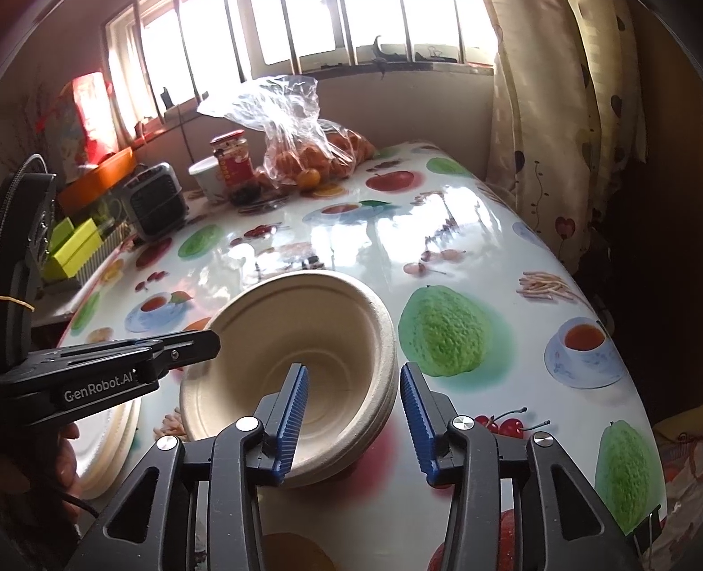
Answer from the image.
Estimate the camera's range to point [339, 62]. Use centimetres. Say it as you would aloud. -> fifty-four centimetres
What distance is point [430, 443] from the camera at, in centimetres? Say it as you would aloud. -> seven centimetres
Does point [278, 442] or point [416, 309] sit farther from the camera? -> point [416, 309]
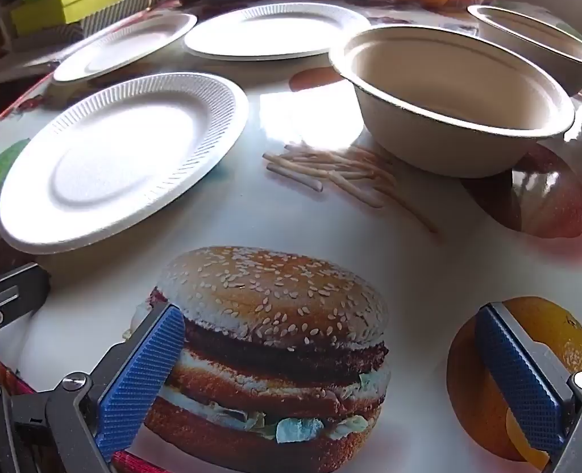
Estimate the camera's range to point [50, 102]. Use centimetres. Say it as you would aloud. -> twenty-eight centimetres
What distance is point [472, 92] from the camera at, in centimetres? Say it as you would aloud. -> eighteen centimetres
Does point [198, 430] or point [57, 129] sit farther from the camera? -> point [57, 129]
